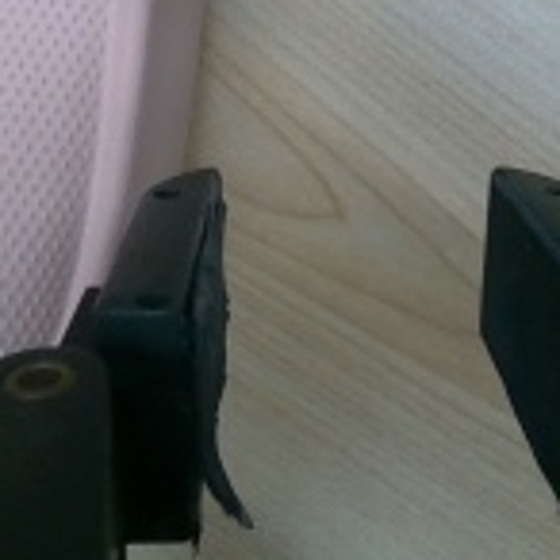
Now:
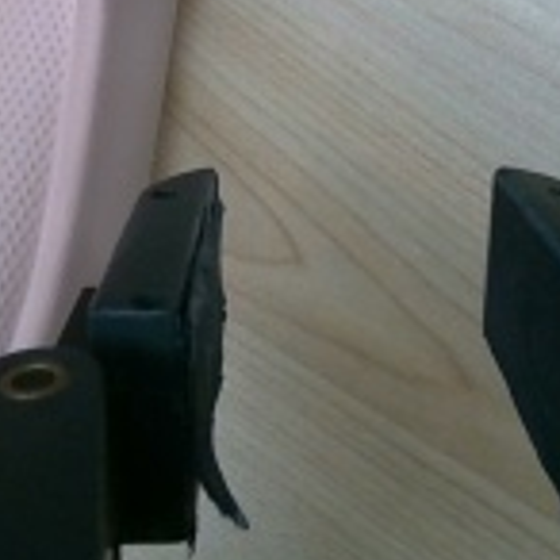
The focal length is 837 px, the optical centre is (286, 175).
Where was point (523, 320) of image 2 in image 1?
on the gripper
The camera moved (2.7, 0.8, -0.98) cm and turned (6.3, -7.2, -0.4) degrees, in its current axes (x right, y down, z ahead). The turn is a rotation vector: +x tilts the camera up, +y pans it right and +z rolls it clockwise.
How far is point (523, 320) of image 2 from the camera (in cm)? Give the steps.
In image 1: it moves with the camera, so can't triangulate
Depth ≈ 9.1 cm
